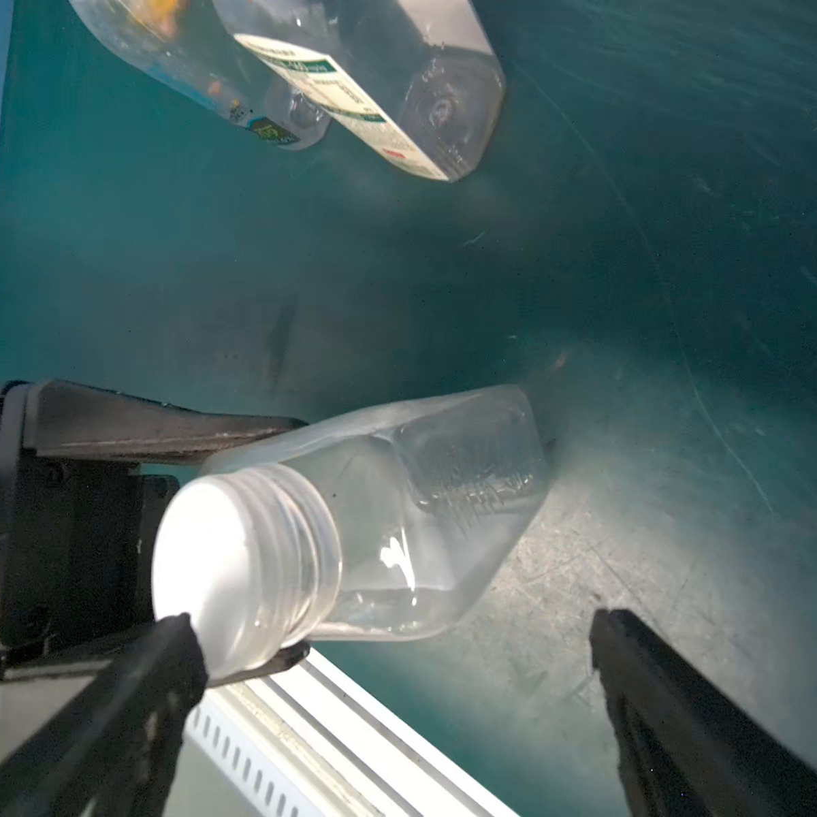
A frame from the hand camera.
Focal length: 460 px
Question: What width must the gripper clear to close on the white cap @ (x=248, y=551)?
Answer: The real width of the white cap @ (x=248, y=551) is roughly 0.043m.

Question: At what distance from the camera does the white cap @ (x=248, y=551) appear?
Answer: In camera coordinates, the white cap @ (x=248, y=551) has a depth of 0.092m.

Question: how far the slim labelled bottle @ (x=280, y=520) from the white cap @ (x=248, y=551)
Answer: The estimated distance from the white cap @ (x=248, y=551) to the slim labelled bottle @ (x=280, y=520) is 0.009m.

